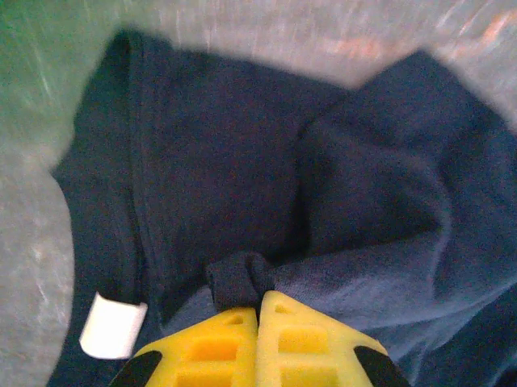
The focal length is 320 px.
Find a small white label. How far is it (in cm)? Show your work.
Position in the image: (114, 322)
Opposite edges: (101, 358), (121, 302)
Apparent span = √((121 − 101)² + (358 − 302)²) = 59 px
Physical span ≈ 2.7 cm
Depth = focal length × physical span ÷ apparent span = 320 × 2.7 ÷ 59 = 14.6 cm
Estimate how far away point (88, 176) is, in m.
0.138
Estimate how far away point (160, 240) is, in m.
0.139
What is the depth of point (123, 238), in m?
0.143
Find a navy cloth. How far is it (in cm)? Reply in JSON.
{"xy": [372, 193], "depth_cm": 14.1}
